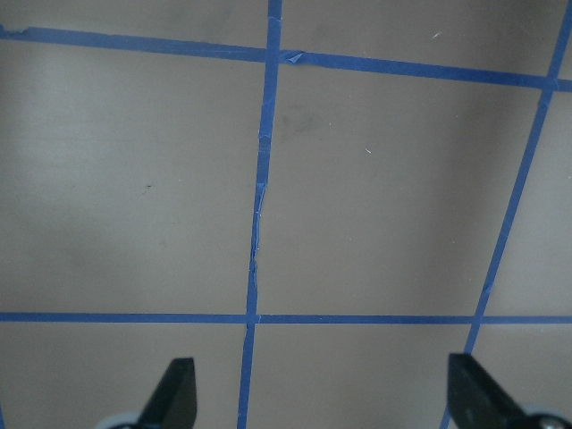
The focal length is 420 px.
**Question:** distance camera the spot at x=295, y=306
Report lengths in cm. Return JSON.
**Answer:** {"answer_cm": 40.2}

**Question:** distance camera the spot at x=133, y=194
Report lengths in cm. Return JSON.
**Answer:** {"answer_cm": 34.3}

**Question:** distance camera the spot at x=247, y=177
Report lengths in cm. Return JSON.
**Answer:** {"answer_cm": 34.9}

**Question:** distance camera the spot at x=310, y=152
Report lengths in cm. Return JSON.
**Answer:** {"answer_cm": 34.8}

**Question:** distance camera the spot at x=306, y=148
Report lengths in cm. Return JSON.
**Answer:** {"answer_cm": 34.6}

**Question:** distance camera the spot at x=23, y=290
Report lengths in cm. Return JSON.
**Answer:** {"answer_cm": 36.3}

